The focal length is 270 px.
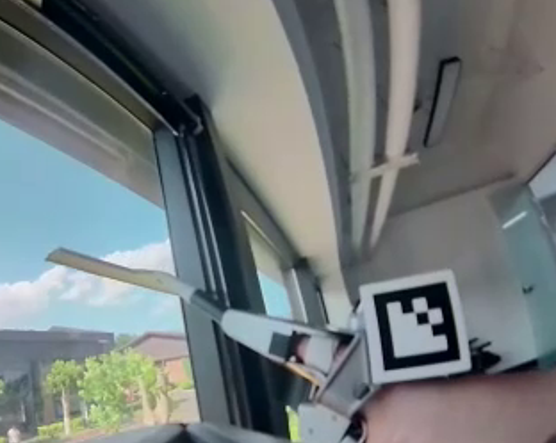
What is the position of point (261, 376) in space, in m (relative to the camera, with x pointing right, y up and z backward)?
(-0.013, -0.239, -0.383)

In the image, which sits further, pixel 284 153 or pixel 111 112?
pixel 284 153

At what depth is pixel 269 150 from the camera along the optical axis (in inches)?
37.02

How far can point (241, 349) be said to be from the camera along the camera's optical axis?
0.383 meters

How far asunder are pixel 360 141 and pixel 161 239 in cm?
118.8

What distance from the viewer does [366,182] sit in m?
1.761

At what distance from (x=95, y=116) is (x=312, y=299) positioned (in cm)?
216.2

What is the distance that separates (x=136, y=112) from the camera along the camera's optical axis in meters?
0.527

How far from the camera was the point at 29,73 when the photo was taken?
1.020ft

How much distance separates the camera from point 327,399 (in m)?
0.169

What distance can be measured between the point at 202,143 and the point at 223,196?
148 millimetres

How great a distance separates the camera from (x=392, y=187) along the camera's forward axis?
1987 mm

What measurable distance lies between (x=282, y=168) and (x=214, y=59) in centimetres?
50.7

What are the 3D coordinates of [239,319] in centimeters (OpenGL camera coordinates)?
(-3.1, -8.8, -23.4)

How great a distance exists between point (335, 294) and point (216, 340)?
2564 mm

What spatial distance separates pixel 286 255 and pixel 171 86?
1.356 m

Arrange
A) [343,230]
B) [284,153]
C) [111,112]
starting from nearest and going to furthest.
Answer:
[111,112], [284,153], [343,230]

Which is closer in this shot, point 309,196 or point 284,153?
point 284,153

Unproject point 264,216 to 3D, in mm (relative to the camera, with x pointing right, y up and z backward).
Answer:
(-60, 25, -1291)

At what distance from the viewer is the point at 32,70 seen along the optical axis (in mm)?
316

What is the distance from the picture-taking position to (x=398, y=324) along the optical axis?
6.87 inches

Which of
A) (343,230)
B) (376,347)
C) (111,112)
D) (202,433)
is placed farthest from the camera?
(343,230)

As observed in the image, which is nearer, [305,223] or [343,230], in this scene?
[305,223]
